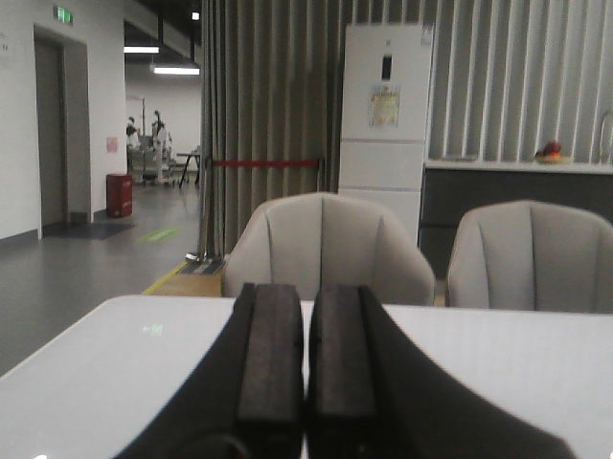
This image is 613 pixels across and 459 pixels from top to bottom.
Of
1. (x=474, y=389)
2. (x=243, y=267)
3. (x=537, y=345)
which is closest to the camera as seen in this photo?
(x=474, y=389)

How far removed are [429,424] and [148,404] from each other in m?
0.541

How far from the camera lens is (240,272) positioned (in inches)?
41.25

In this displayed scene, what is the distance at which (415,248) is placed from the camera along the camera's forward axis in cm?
111.0

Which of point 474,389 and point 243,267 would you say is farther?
point 243,267

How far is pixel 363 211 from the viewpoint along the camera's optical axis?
1178 millimetres

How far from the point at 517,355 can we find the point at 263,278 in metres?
0.579

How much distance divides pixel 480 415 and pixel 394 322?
0.029m

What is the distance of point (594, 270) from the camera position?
3.686 ft

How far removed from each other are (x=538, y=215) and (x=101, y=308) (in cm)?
102.8

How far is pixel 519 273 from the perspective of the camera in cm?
116.4

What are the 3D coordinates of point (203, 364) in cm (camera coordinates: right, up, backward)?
(-1.8, -2.7, -8.1)

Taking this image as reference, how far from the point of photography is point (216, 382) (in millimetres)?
76

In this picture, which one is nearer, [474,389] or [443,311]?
[474,389]

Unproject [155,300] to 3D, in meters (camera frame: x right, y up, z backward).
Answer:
(-0.271, -0.165, -0.843)

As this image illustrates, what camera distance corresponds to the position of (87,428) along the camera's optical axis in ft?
1.584

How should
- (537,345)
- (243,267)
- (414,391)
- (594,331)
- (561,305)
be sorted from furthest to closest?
(561,305) > (243,267) > (594,331) > (537,345) > (414,391)

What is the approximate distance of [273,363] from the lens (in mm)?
84

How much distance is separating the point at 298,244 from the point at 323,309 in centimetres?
106.0

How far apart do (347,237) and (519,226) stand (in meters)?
0.439

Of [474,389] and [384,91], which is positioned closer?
[474,389]

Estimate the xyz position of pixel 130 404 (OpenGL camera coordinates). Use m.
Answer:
(-0.197, -0.220, -0.529)

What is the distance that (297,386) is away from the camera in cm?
7.9
